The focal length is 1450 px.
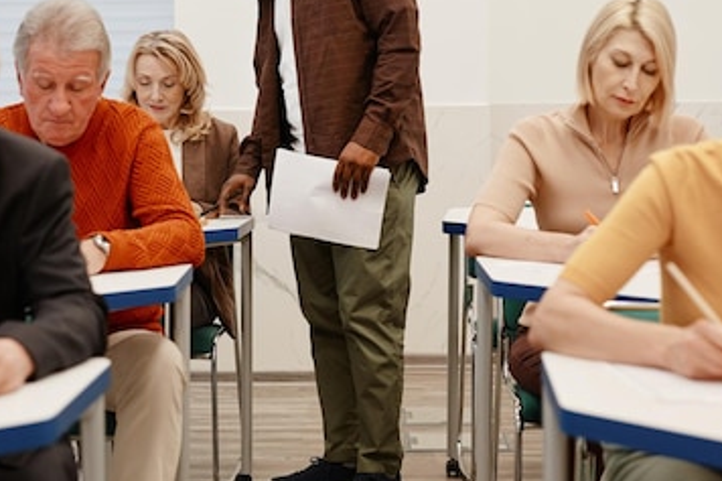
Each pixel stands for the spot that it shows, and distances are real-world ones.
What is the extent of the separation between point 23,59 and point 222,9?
291cm

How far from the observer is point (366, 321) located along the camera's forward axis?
4074 mm

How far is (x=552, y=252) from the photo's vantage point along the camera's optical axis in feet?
10.4

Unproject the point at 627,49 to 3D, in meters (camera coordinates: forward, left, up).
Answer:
(3.27, -0.60, 0.43)

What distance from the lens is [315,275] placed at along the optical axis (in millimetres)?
4209

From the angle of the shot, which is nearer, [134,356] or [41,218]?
[41,218]

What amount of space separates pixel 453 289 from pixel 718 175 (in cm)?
249

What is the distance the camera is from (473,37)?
19.9ft

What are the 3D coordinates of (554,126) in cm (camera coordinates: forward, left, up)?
(345, -46, 27)

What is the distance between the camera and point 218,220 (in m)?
4.15

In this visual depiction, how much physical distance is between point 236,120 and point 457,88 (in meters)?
0.94

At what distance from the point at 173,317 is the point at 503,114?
3338mm

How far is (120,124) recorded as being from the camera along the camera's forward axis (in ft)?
10.6

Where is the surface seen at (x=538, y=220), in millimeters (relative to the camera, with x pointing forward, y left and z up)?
(3531, -431, 50)

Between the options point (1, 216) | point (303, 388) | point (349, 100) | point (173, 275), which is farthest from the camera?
point (303, 388)

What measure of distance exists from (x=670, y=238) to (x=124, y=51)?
191 inches

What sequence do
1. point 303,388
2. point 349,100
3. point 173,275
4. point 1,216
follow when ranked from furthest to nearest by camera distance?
point 303,388, point 349,100, point 173,275, point 1,216

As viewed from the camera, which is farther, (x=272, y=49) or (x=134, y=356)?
(x=272, y=49)

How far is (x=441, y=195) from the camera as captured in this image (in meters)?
6.14

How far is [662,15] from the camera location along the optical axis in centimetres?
331

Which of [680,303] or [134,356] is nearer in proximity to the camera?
[680,303]

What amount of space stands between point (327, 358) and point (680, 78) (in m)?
2.67

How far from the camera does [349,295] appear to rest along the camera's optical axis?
4061 millimetres
